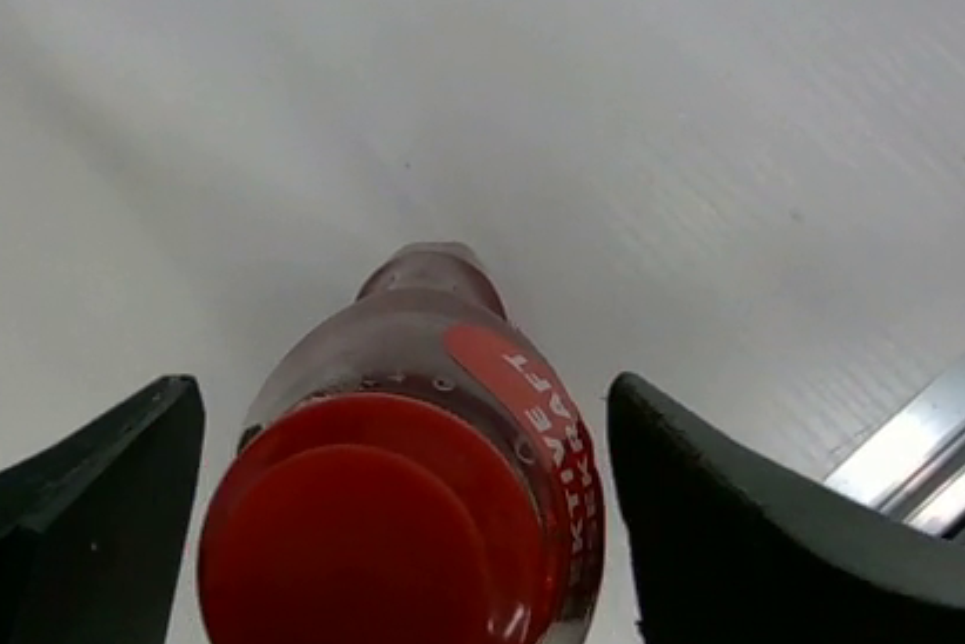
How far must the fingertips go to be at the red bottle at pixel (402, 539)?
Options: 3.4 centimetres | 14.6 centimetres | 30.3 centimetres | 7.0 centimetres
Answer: 7.0 centimetres
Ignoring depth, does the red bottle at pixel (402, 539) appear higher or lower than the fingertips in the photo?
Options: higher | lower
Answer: lower
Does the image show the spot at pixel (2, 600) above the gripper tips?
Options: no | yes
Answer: no
